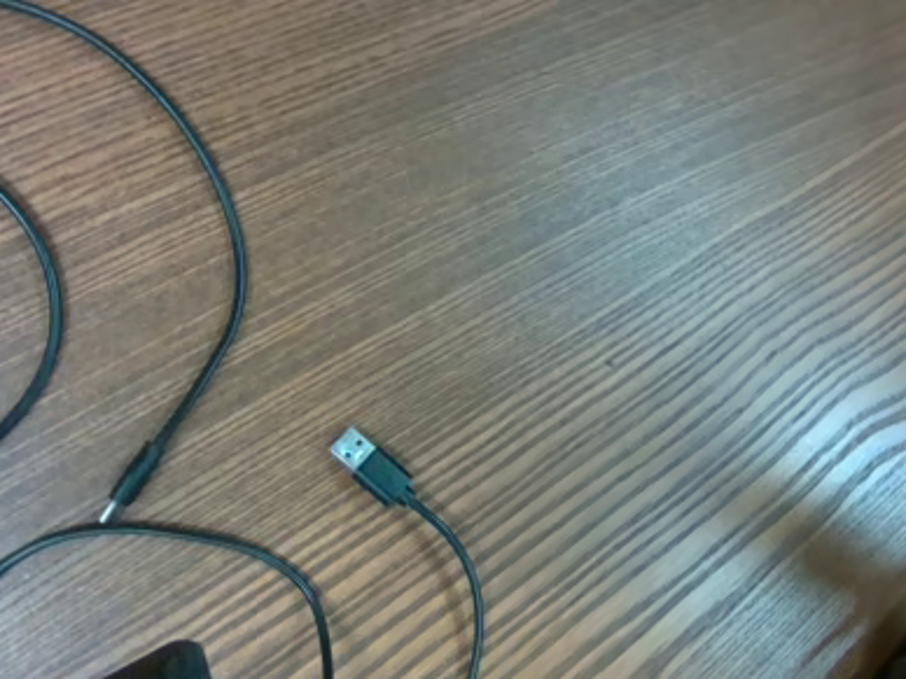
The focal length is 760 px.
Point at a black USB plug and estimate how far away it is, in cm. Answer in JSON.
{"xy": [377, 470], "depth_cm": 27.2}
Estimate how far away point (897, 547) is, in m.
0.390
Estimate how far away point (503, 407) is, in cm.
30.0
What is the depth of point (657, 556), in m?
0.328
